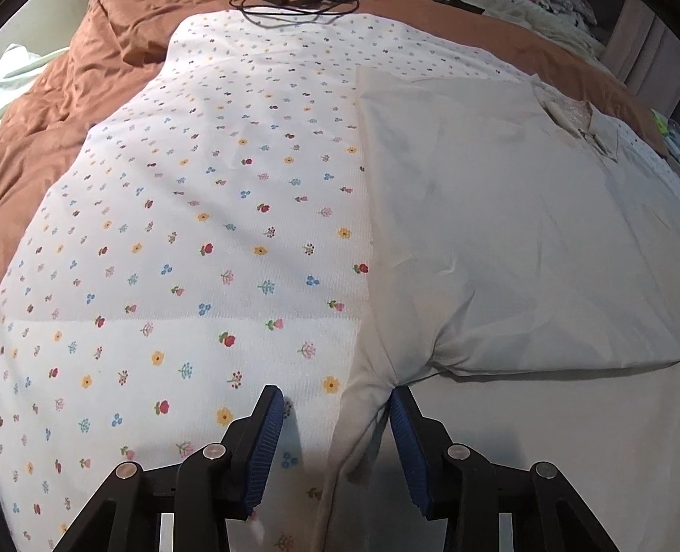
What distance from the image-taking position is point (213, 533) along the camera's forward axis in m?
0.042

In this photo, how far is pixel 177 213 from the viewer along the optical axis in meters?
0.175

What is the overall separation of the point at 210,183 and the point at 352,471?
192 millimetres

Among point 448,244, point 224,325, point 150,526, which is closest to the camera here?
point 150,526

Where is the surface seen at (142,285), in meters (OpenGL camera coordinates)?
(-0.110, -0.002, -0.147)

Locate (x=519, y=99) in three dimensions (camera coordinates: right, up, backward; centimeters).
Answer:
(22.9, 23.7, -29.9)

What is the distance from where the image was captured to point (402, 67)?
12.93 inches

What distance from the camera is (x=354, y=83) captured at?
0.290 meters

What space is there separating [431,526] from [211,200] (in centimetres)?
21.5

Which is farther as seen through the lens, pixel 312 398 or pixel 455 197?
pixel 455 197

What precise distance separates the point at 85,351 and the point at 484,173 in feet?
0.949

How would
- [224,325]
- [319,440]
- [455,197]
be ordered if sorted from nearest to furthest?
1. [319,440]
2. [224,325]
3. [455,197]

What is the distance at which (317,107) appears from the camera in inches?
10.10

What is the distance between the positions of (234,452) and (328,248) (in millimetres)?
117

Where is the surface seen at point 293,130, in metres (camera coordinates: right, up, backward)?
(-0.037, 0.122, -0.232)

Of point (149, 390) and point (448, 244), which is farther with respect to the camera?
point (448, 244)

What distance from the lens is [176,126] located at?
236 mm

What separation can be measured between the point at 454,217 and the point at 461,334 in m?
0.085

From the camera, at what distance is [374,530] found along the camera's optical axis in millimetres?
90

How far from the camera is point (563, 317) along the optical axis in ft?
0.471

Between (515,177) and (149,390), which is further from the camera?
(515,177)

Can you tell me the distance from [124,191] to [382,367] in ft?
0.728

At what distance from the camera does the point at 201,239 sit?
0.164 m
